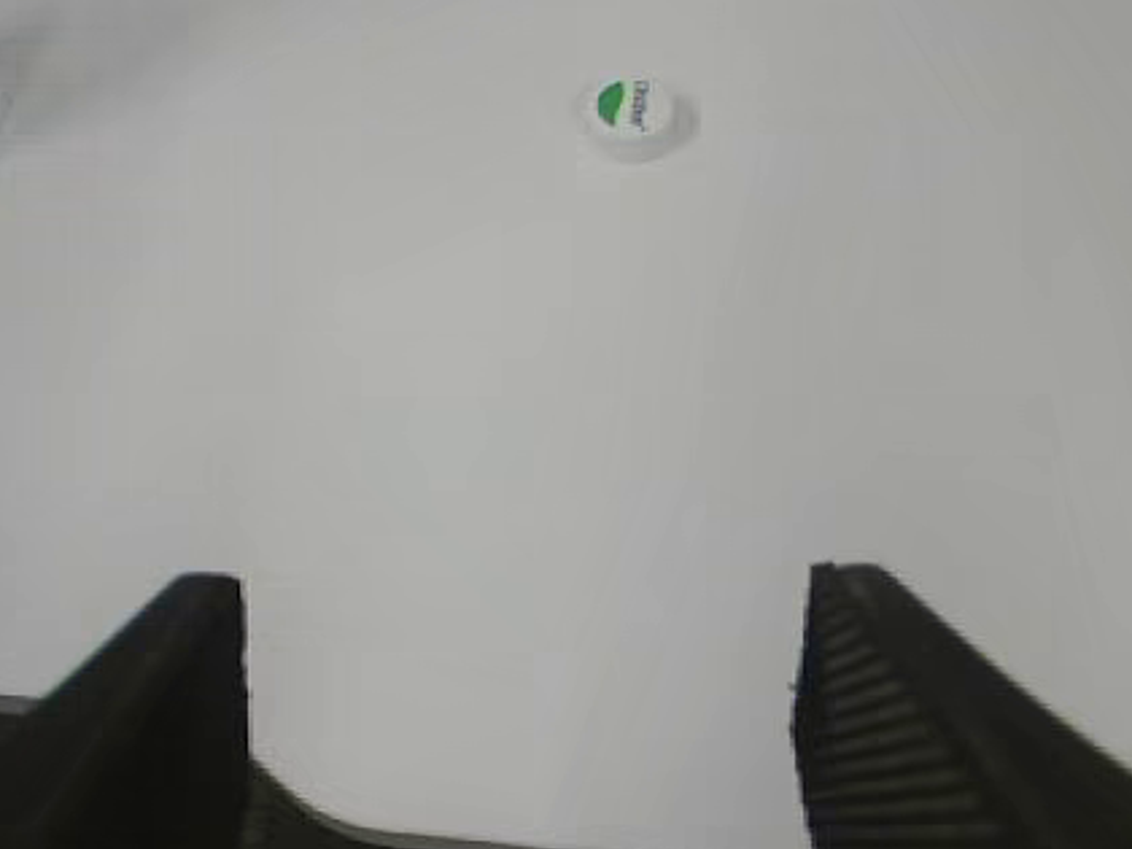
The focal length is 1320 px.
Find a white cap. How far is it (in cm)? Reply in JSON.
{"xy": [632, 114], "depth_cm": 45.3}
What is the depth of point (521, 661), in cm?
35.9
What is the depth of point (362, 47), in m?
0.49
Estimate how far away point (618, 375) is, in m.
0.41
